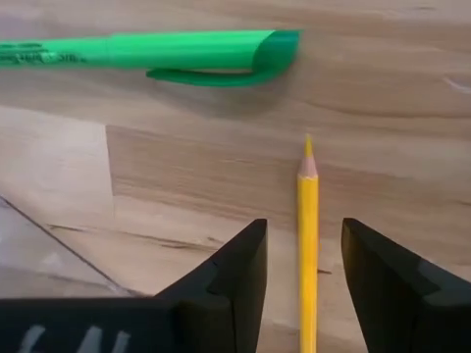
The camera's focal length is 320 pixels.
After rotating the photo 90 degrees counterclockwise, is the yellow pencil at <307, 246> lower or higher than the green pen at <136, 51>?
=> higher
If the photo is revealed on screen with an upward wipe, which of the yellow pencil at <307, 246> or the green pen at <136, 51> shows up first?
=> the yellow pencil
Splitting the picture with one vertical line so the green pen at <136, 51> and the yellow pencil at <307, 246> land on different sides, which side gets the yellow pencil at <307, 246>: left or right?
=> right
